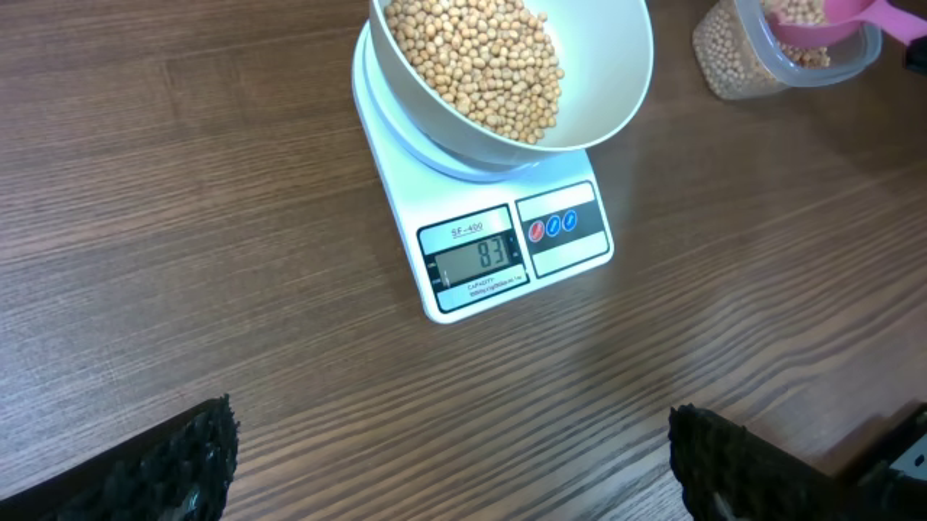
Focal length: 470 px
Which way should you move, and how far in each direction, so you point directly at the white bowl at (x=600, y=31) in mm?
87 mm to the right and 73 mm up, roughly.
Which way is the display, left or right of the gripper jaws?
Right, that's it.
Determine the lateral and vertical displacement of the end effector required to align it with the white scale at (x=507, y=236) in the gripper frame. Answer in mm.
Aligning the claw with the white scale at (x=507, y=236) in the gripper frame takes 28 mm to the right and 49 mm down.
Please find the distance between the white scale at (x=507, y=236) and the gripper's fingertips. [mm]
About 222 mm from the white scale.
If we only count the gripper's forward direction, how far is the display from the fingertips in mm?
Looks like 201 mm.
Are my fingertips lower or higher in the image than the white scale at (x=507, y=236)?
In the image, the fingertips appear lower than the white scale at (x=507, y=236).
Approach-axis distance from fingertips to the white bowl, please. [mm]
I'd say 265 mm.
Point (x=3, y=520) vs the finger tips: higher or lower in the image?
In the image, point (x=3, y=520) appears lower than the finger tips.
